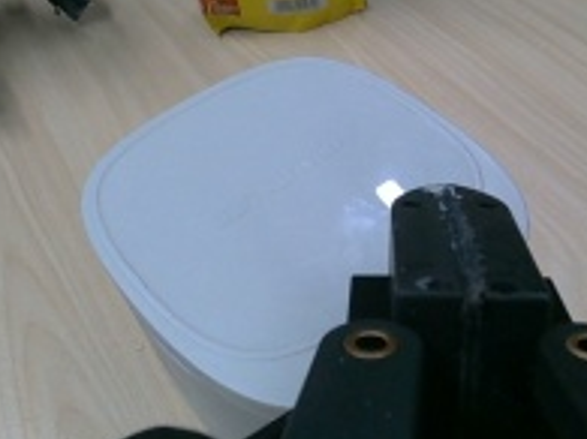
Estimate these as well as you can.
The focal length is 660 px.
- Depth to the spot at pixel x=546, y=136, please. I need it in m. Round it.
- 0.29 m
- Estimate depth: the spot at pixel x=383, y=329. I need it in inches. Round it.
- 3 in
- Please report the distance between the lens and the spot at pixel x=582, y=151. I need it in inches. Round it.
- 11 in
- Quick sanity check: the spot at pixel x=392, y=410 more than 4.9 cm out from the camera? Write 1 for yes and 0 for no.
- 1
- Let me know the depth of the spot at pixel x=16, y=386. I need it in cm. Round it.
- 25 cm
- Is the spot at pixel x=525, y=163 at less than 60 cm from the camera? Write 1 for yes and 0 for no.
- 1
